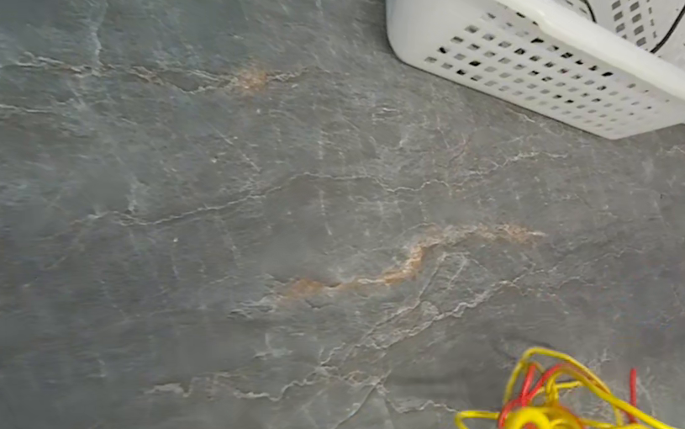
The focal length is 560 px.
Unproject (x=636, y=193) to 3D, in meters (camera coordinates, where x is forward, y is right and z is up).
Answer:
(0.398, 0.223, 0.017)

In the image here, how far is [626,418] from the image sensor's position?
313 mm

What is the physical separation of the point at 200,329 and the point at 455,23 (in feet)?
0.581

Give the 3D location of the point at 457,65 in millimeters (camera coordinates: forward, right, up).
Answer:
(326, 67, 79)

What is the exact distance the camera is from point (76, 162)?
0.847 ft

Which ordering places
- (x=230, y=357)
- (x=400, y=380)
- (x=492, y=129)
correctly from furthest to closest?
(x=492, y=129) → (x=400, y=380) → (x=230, y=357)

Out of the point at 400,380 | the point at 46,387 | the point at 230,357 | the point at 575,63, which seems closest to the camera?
the point at 46,387

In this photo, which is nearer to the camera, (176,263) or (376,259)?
(176,263)

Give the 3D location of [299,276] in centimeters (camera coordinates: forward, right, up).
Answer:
(27.4, -1.7, -2.7)

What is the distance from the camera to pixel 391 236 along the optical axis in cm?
30.0

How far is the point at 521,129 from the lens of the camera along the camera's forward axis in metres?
0.369

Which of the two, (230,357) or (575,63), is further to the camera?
(575,63)

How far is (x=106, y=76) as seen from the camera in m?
0.276

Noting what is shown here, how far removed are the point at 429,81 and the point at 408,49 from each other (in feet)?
0.109

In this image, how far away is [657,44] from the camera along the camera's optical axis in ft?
1.279

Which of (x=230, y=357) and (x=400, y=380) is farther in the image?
(x=400, y=380)

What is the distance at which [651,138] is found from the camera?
1.411ft

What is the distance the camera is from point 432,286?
0.298m

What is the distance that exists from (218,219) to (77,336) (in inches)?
2.69

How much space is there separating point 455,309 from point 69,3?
212 mm

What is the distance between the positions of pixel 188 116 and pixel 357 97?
87 millimetres

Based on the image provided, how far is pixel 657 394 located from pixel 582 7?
0.286 meters

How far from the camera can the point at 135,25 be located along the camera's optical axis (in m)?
0.290
